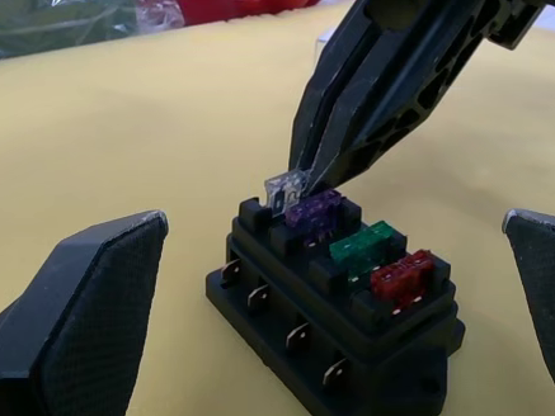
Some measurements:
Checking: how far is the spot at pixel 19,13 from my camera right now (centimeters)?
37.5 cm
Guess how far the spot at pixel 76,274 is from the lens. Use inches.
2.8 in
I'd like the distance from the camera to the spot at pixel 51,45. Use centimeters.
39.7 cm
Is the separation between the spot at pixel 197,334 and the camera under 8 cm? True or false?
false
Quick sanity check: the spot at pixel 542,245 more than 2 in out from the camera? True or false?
true
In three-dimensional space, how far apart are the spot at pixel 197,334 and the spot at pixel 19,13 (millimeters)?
330 mm
